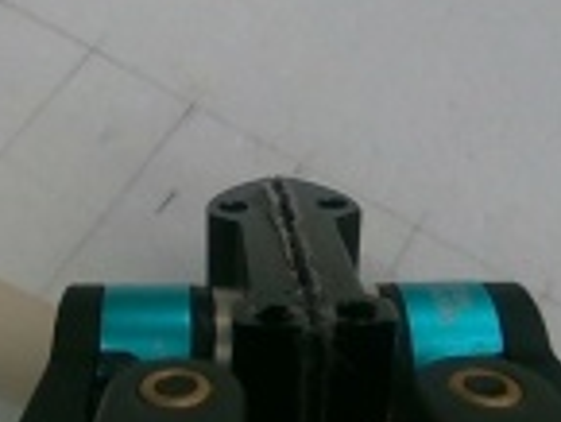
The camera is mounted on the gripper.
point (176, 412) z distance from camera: 0.07 m
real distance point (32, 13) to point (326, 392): 0.09 m
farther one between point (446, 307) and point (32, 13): Point (32, 13)
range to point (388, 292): 0.08 m
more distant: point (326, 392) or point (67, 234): Point (67, 234)
